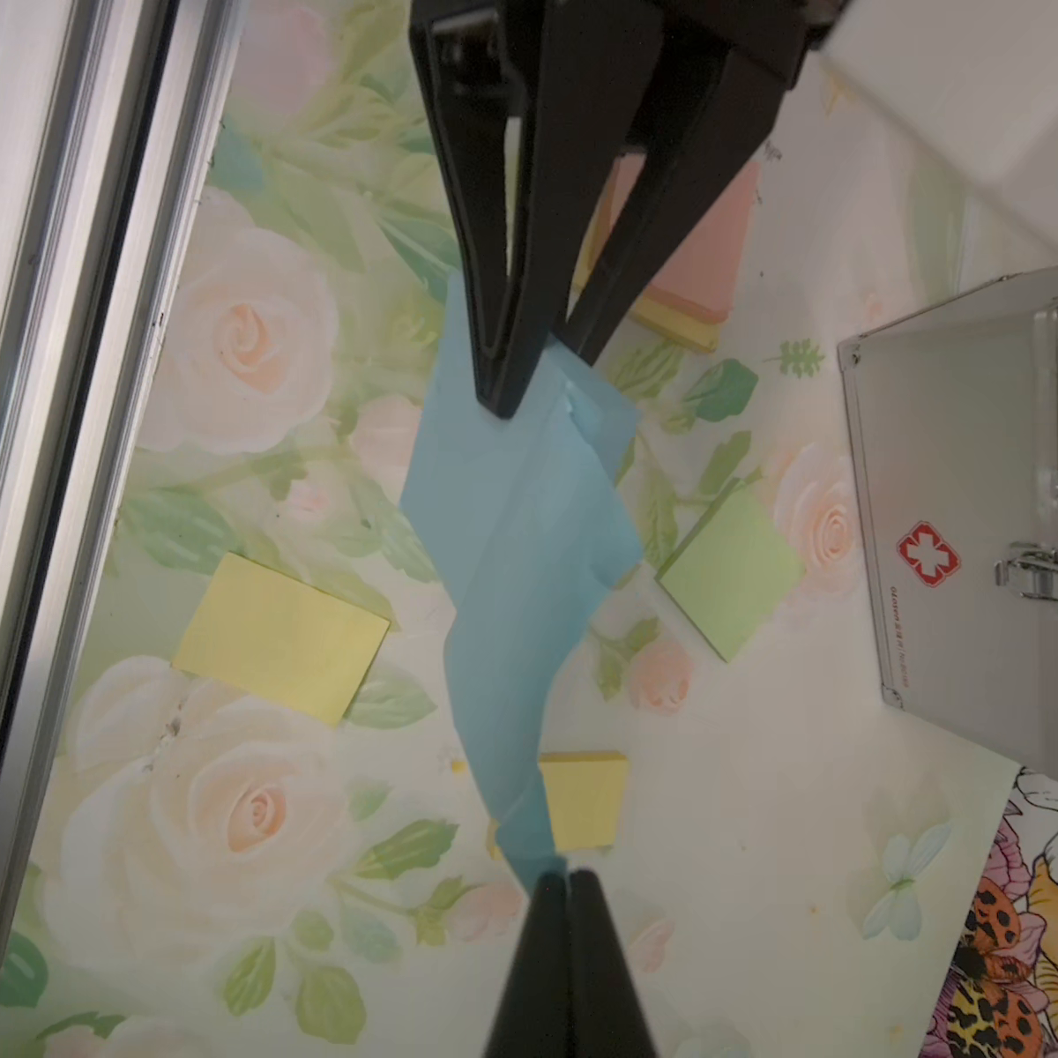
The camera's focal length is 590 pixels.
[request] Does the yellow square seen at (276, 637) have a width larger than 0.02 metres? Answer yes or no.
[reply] yes
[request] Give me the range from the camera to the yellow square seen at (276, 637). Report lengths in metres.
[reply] 0.270 metres
